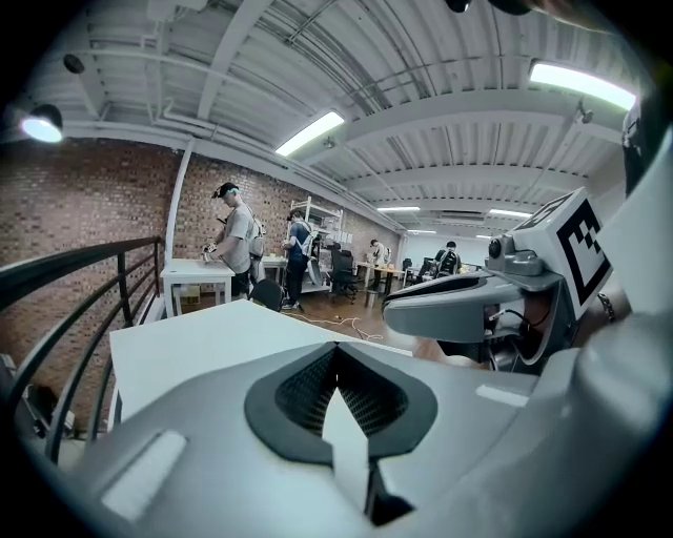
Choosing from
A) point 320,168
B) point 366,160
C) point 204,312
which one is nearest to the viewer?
point 204,312

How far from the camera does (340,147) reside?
6.723 feet

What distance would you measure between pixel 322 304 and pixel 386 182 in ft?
9.632

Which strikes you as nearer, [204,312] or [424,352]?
[204,312]

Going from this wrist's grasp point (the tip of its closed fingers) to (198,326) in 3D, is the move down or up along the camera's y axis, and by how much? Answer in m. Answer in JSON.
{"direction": "down", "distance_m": 0.151}

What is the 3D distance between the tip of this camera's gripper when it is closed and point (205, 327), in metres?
0.583

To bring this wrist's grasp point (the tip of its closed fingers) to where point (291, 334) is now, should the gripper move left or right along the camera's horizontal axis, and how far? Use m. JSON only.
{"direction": "left", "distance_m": 0.167}

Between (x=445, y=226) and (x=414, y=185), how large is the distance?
6.398 feet

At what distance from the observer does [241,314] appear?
0.582 meters

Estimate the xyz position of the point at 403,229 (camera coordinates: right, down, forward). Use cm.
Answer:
(222.8, -126.4, 503.7)

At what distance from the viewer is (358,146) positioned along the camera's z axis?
1.990m

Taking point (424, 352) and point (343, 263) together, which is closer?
point (424, 352)

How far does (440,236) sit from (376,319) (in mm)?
3892

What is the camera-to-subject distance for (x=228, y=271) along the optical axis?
1250 mm

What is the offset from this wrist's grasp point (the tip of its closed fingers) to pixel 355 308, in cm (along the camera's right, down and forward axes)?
(35.6, 73.9, 285.9)

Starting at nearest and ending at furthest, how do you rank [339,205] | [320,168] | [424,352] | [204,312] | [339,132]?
[204,312] < [424,352] < [339,132] < [320,168] < [339,205]

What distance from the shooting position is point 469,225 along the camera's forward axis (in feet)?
13.068

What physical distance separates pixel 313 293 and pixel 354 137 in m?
2.991

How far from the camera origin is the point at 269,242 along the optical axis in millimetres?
3025

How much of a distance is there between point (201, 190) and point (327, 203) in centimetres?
280.6

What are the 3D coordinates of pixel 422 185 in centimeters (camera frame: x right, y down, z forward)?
(210.3, -202.1, 339.9)

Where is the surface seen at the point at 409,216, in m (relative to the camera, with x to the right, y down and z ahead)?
(2.335, -1.617, 4.729)

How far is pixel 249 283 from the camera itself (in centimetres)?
162.3

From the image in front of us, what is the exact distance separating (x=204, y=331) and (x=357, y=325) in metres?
2.095

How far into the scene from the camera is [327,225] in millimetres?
3524

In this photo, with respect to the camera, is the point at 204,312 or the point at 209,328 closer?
the point at 209,328

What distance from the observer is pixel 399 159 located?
2563mm
